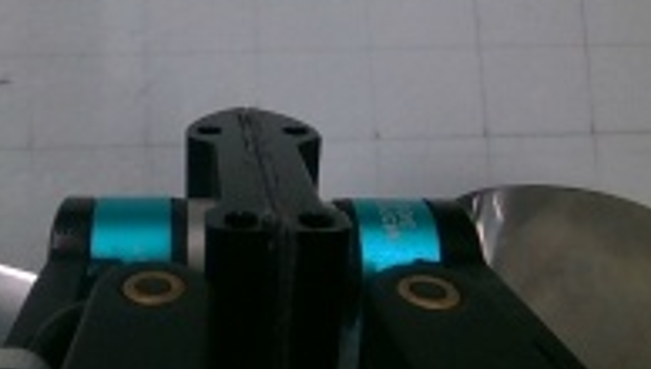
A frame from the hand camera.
quick q: the spot at (451, 125) farther from cam than the bowl at (602, 273)? (yes/no)
Yes.
Tell me how far into the scene the spot at (260, 88) sits, measured from the camera.
151 mm.
Please compute the straight-line distance between the spot at (102, 48) and the bowl at (602, 273).
99 mm.
How far apart, point to point, are the spot at (515, 323) and the spot at (451, 125)?
98 mm.
farther from camera: the spot at (552, 11) or the spot at (474, 273)?
The spot at (552, 11).
